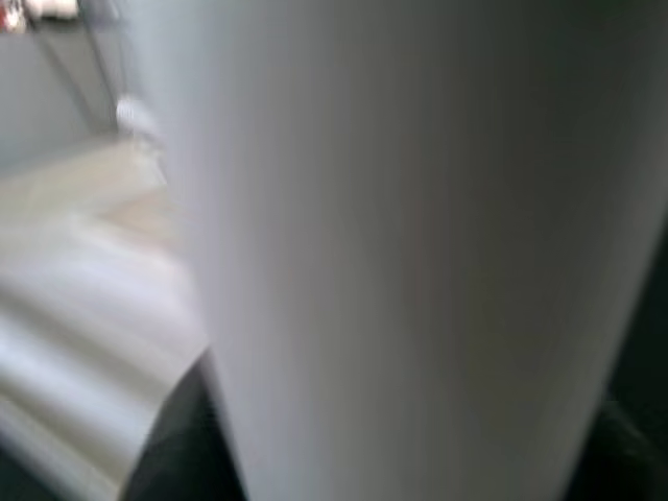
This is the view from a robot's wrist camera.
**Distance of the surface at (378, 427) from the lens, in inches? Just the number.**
2.1

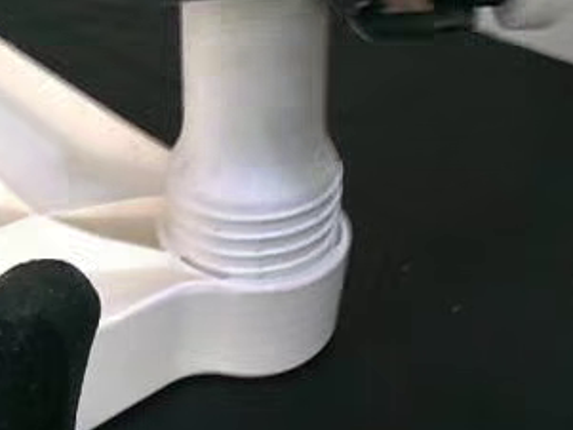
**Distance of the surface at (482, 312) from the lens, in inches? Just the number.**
10.8

